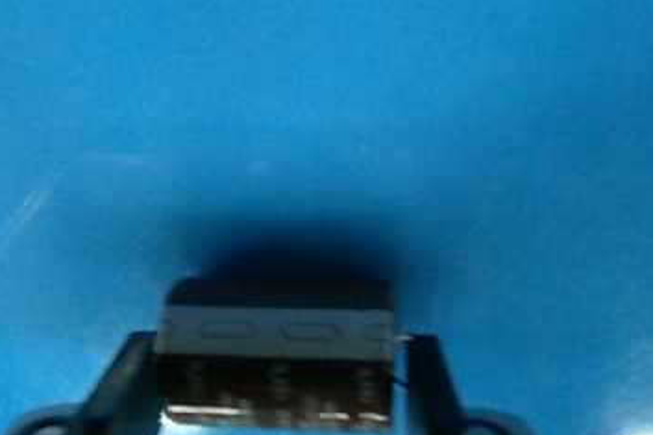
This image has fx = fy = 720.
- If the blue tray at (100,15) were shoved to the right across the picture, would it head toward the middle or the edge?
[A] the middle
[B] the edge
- A
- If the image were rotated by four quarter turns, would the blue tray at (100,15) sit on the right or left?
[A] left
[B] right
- A
